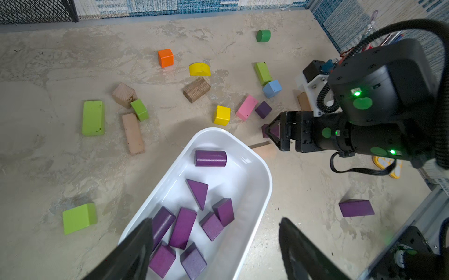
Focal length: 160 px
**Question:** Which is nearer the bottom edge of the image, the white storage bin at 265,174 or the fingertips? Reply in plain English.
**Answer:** The fingertips are closer to the bottom edge than the white storage bin at 265,174.

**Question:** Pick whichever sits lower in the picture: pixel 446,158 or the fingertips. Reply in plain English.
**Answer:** In the picture, the fingertips appear lower than pixel 446,158.

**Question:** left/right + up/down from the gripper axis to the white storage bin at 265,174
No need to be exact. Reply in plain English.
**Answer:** The gripper should go 0.09 m to the right and 0.10 m down.

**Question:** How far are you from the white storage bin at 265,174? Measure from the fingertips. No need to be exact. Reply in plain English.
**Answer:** Around 0.21 m, I'd say.

